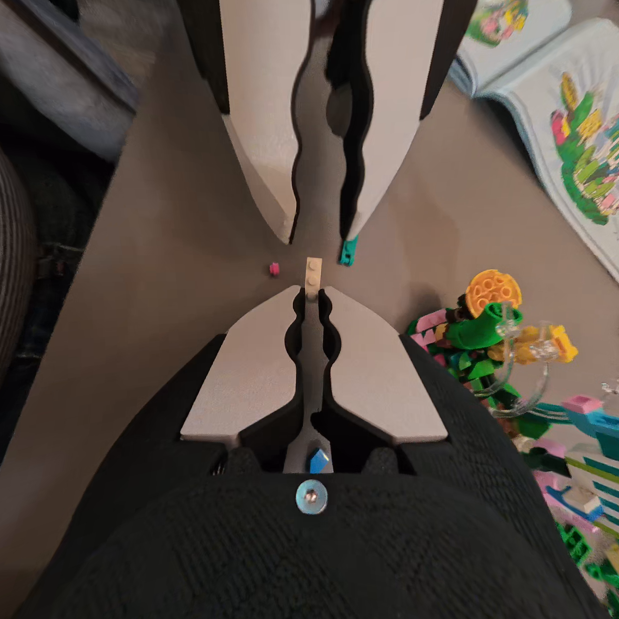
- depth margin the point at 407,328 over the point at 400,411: 0.10 meters
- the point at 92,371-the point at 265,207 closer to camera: the point at 265,207
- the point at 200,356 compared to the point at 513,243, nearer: the point at 200,356
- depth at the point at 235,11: 0.08 meters
